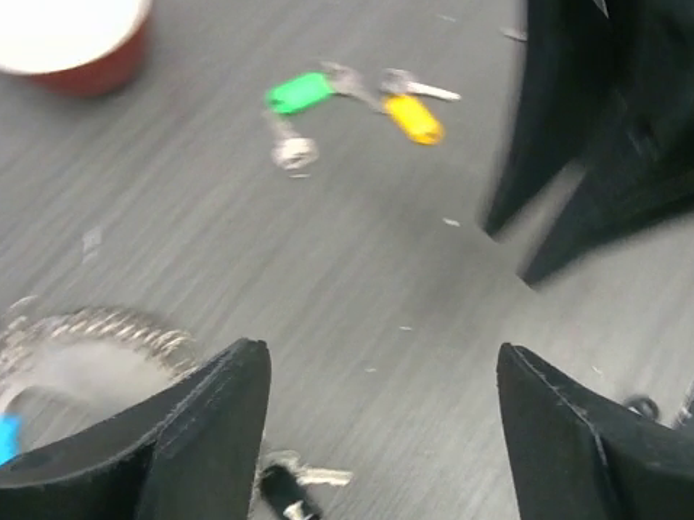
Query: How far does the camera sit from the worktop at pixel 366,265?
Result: 14.8 inches, roughly.
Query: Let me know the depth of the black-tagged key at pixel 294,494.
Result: I'd say 12.8 inches.
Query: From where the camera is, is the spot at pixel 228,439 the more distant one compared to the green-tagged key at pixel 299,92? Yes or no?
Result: No
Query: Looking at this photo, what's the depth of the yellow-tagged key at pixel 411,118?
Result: 16.1 inches or so.
